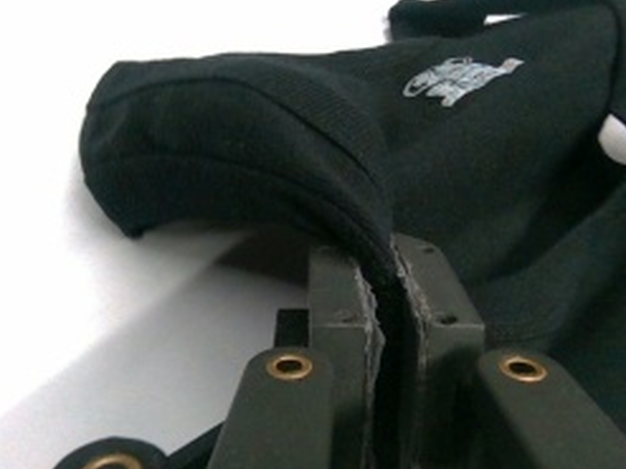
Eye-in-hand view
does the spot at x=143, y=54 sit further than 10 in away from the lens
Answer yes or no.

No.

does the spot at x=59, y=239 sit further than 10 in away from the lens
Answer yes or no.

No.

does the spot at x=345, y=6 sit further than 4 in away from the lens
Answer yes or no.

Yes.

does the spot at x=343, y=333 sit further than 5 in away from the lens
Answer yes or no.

No.

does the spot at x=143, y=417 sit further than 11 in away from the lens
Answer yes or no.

No.

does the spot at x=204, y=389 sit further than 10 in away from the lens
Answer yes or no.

No.

